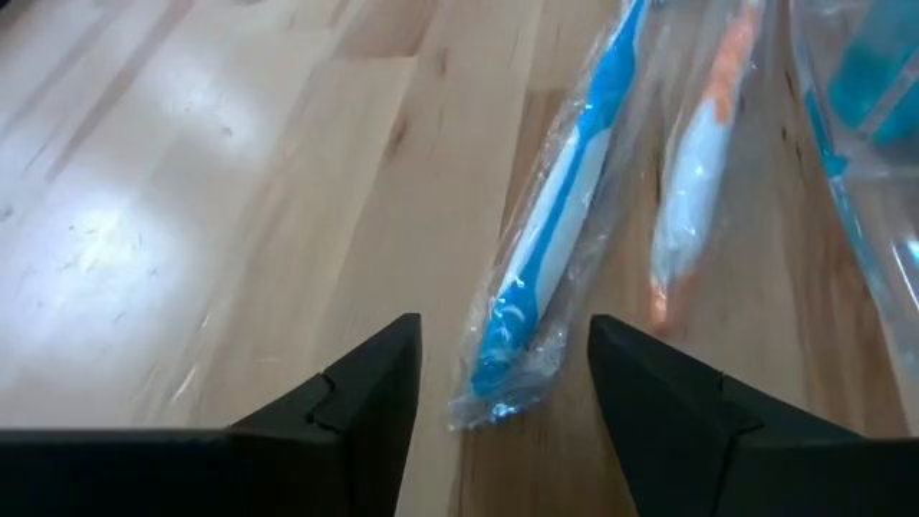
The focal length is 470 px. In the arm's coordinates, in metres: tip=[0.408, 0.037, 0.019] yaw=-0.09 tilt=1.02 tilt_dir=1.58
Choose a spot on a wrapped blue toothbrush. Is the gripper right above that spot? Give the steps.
Wrapped blue toothbrush: pixel (539, 259)
Where the gripper would land: (505, 343)
Gap right in the image ~ 0.010 m
Gap up in the image ~ 0.020 m
Image right, in the arm's axes = (cos(yaw), sin(yaw)) = (cos(-0.09), sin(-0.09)) = (0.996, -0.090)
Image up, in the arm's axes = (-sin(yaw), cos(yaw)) = (0.090, 0.996)
Move = gap right * image right + gap up * image up = 0.010 * (0.996, -0.090) + 0.020 * (0.090, 0.996) = (0.012, 0.019) m
Goal = tip + move = (0.408, 0.037) + (0.012, 0.019) = (0.420, 0.056) m
Length of the move = sqrt(0.012**2 + 0.019**2) = 0.022 m
Lined up (within 0.02 m)? 0.022 >= 0.02, so no
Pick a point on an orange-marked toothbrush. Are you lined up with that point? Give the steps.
Orange-marked toothbrush: pixel (692, 203)
Where the gripper would land: (505, 343)
Gap right in the image ~ 0.049 m
Gap up in the image ~ 0.031 m
Image right, in the arm's axes = (cos(yaw), sin(yaw)) = (cos(-0.09), sin(-0.09)) = (0.996, -0.090)
Image up, in the arm's axes = (-sin(yaw), cos(yaw)) = (0.090, 0.996)
Move = gap right * image right + gap up * image up = 0.049 * (0.996, -0.090) + 0.031 * (0.090, 0.996) = (0.052, 0.026) m
Goal = tip + move = (0.408, 0.037) + (0.052, 0.026) = (0.460, 0.063) m
Length of the move = sqrt(0.052**2 + 0.026**2) = 0.058 m
Lined up (within 0.02 m)? 0.058 >= 0.02, so no
